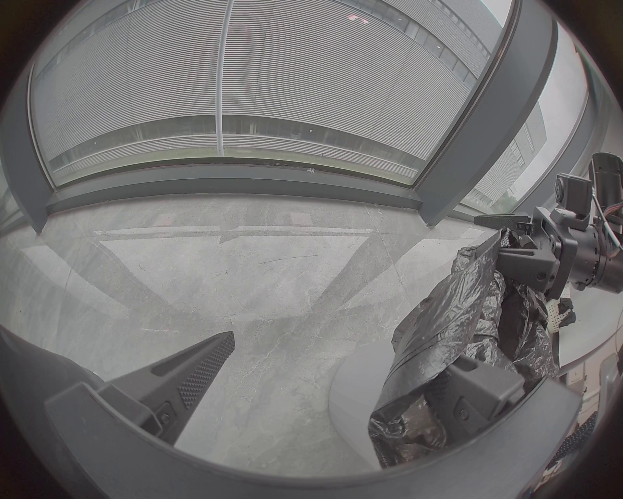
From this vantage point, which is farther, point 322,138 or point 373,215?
point 373,215

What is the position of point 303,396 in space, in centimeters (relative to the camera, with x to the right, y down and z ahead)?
(-1.2, 21.5, 20.1)

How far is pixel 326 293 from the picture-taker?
306mm

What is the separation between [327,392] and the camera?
21.1 centimetres

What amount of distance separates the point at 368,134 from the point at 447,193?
0.329m

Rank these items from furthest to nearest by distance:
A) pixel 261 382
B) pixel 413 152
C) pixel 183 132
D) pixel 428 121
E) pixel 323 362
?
pixel 413 152 → pixel 428 121 → pixel 183 132 → pixel 323 362 → pixel 261 382

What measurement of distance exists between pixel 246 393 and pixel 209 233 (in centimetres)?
28.9

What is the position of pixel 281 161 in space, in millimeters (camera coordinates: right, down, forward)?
(-82, -241, 417)

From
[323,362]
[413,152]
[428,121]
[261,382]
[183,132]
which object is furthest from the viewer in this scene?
[413,152]

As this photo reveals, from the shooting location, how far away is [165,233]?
279 mm

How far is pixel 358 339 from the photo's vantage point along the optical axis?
10.66 inches

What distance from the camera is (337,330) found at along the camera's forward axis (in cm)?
27.1

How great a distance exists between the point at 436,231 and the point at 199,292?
742 millimetres

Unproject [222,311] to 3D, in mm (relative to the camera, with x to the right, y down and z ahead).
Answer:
(-142, 96, 239)

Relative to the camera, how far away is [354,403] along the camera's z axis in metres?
0.206

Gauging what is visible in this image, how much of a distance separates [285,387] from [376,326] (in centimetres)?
19.3

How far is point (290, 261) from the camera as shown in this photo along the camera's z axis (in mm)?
323

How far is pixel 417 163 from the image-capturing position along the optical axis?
497mm

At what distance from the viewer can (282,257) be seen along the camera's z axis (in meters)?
0.323

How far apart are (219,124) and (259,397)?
540 mm

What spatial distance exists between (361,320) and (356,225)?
240 mm

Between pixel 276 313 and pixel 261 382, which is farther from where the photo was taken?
pixel 276 313
